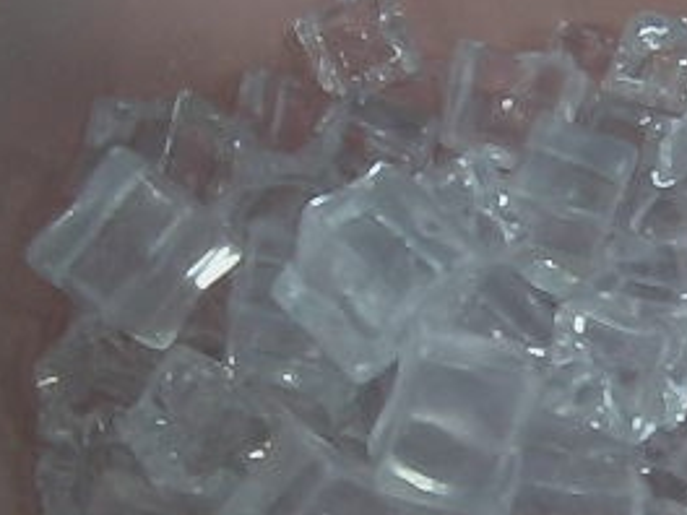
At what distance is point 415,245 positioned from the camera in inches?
7.70

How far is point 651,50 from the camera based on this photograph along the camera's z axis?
0.25 meters

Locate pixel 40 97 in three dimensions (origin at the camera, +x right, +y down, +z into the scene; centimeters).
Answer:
(-5.2, -2.7, 22.5)

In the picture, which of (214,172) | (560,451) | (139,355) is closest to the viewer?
(560,451)

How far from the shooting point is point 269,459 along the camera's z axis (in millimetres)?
188

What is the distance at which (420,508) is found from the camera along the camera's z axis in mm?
181

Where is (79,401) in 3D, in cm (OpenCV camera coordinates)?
(-4.4, 2.4, 20.9)

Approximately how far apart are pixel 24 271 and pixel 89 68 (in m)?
0.04

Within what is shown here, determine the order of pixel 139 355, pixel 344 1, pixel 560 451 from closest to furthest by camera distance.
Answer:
pixel 560 451, pixel 139 355, pixel 344 1

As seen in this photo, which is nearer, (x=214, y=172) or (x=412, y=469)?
(x=412, y=469)

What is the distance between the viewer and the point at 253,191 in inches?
8.93

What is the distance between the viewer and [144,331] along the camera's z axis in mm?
209

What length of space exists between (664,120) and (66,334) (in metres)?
0.12

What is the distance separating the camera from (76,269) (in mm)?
209

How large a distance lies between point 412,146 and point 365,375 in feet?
0.21

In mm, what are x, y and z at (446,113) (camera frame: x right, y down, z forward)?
(21, -29, 249)

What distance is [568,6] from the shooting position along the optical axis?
0.26 metres

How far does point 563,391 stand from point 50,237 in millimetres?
89

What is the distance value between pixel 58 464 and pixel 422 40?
0.383ft

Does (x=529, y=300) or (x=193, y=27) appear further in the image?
(x=193, y=27)

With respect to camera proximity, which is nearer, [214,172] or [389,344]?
[389,344]

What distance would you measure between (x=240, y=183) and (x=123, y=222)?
0.089 feet

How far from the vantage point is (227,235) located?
216 mm
